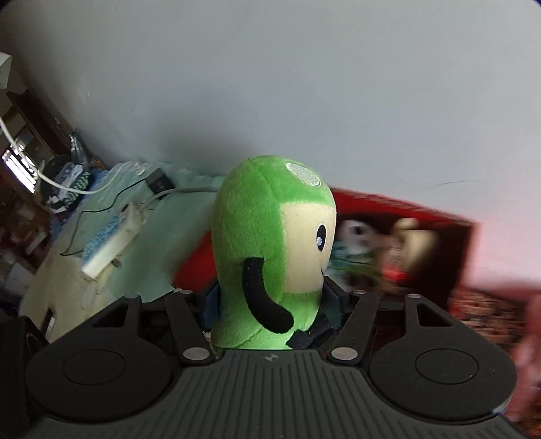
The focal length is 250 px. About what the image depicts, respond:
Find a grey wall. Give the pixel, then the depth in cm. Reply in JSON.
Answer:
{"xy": [270, 84], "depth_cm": 29.0}

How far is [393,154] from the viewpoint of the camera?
0.223 m

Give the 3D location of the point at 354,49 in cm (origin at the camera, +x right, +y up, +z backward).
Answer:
(8.4, 18.0, -19.3)

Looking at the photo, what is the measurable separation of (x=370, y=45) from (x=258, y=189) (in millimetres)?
205

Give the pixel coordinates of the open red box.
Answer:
(449, 236)

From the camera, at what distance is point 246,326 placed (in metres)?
0.102

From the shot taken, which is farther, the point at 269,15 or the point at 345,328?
the point at 269,15

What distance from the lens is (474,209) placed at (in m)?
0.189

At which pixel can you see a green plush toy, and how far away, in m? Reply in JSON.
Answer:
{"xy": [270, 250], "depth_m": 0.100}

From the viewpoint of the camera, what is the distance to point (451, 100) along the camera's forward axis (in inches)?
5.89

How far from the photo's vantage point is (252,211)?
3.97 inches

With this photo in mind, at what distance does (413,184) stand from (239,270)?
21.1 cm

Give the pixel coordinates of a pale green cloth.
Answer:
(169, 236)

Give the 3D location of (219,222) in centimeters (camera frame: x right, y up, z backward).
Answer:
(-2.2, 0.2, -10.6)

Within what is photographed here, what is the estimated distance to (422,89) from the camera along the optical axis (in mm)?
164

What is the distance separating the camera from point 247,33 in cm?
23.7

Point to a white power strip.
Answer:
(112, 239)

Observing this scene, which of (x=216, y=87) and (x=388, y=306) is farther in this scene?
(x=216, y=87)

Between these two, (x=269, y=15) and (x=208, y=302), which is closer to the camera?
(x=208, y=302)

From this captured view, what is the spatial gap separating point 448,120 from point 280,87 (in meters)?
0.209

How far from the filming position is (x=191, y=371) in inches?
1.98

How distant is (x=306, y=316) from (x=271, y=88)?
0.291 m
